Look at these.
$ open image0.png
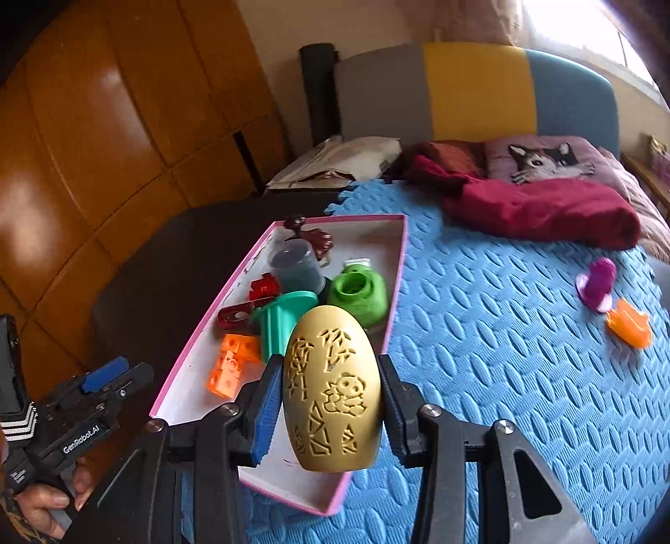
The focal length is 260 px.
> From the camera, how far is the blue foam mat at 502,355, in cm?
17.1 cm
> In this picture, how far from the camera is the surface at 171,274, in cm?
46.1 cm
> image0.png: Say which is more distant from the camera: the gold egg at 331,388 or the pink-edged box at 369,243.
The pink-edged box
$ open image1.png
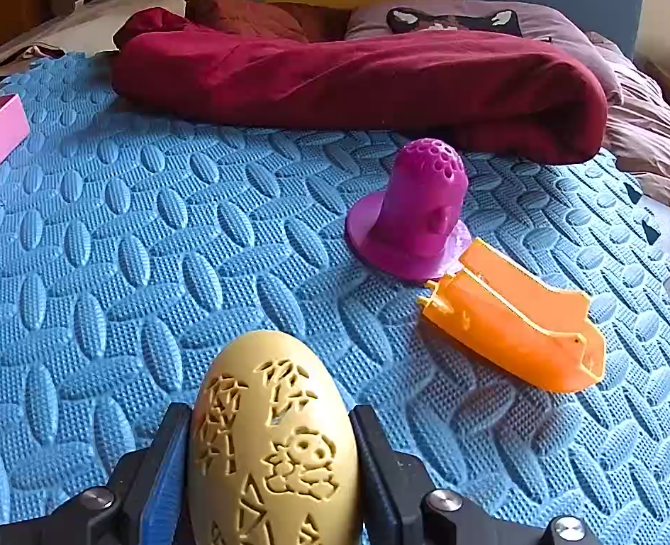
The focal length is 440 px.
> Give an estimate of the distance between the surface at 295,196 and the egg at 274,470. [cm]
13.7 cm
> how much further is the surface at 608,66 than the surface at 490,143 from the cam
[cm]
16.4 cm
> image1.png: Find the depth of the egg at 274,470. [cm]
8.7 cm
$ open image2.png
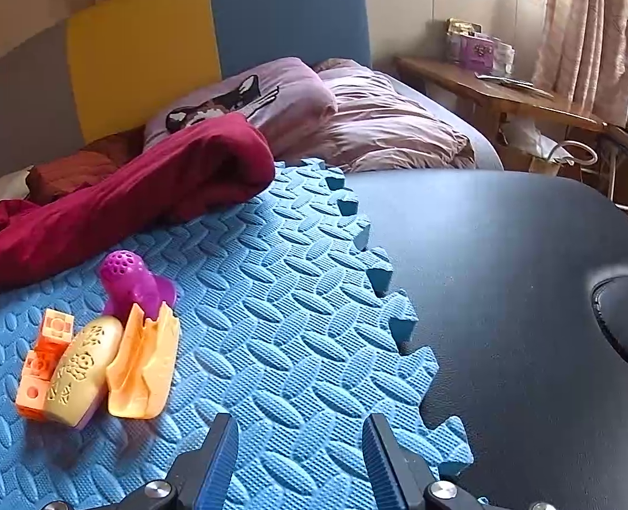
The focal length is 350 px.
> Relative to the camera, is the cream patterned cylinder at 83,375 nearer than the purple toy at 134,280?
Yes
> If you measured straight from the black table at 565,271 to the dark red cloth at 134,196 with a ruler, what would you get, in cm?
38.7 cm
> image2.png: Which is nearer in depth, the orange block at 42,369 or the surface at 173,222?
The orange block at 42,369
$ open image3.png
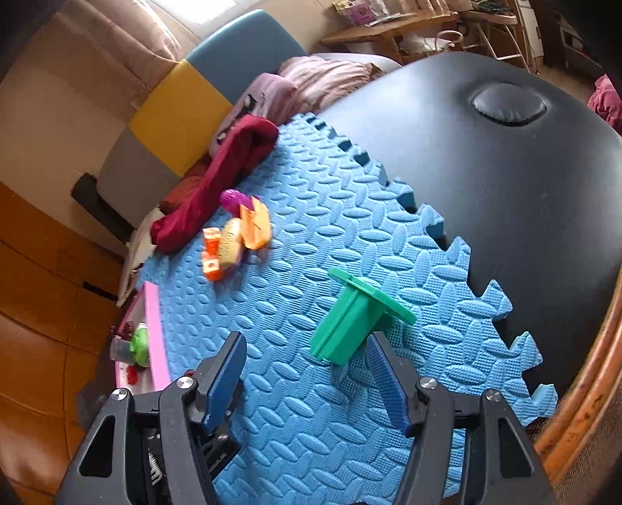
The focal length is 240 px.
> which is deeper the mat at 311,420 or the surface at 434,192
The surface at 434,192
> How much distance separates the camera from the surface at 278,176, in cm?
32.6 cm
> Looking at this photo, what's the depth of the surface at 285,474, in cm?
14.8 cm
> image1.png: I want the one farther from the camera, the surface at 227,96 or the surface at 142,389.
The surface at 227,96
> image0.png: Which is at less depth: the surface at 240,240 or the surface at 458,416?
The surface at 458,416
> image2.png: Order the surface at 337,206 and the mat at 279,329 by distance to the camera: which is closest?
The mat at 279,329
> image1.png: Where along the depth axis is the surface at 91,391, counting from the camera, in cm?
12.0 cm
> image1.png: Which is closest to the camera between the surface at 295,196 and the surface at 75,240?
The surface at 75,240
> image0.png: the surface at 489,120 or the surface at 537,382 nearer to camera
The surface at 537,382
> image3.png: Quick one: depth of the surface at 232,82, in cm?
66.8 cm
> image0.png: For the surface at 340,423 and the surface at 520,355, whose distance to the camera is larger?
The surface at 520,355
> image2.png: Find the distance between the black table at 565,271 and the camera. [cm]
27.7 cm
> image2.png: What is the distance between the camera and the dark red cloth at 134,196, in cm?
25.5 cm
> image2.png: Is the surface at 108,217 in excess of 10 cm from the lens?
Yes
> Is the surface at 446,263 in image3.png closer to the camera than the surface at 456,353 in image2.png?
Yes
